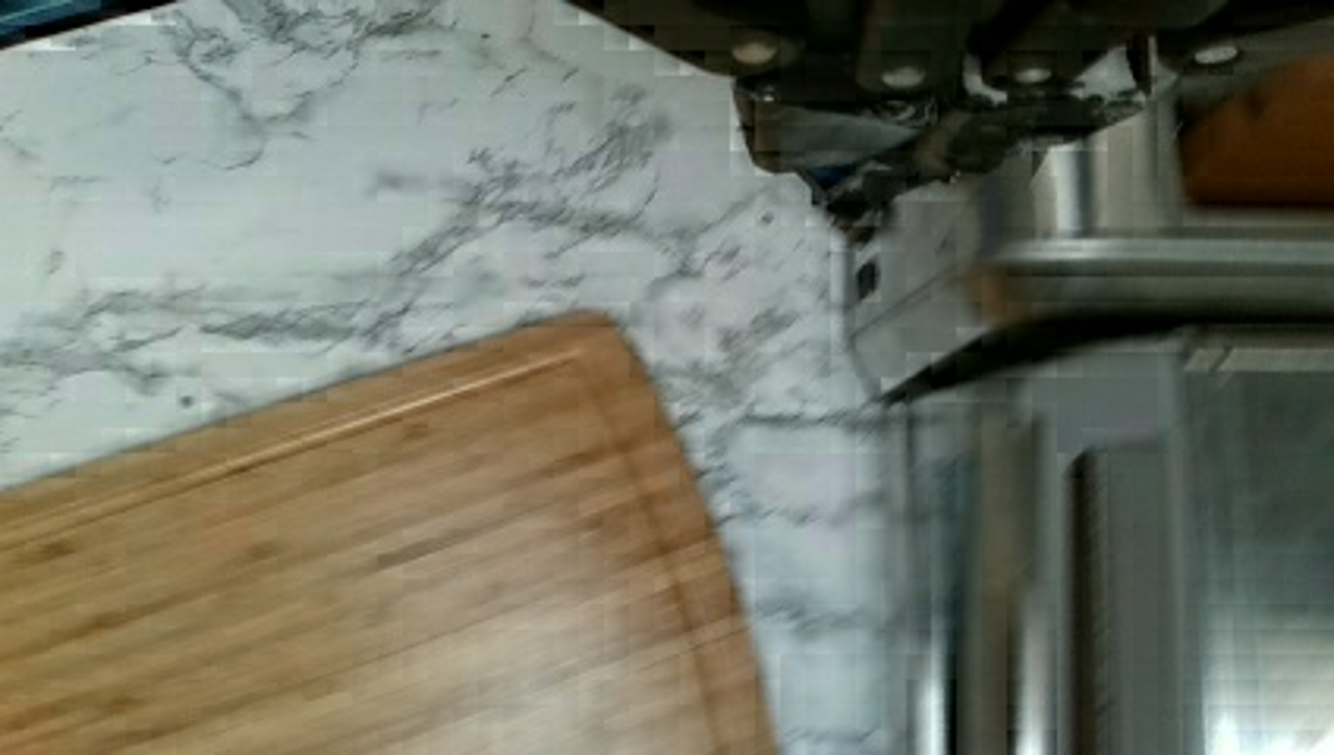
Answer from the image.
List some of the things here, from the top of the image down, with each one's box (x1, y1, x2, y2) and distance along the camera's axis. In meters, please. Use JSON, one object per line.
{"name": "stainless steel stove", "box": [849, 110, 1334, 755], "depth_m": 0.276}
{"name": "wooden cutting board", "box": [0, 315, 774, 755], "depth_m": 0.445}

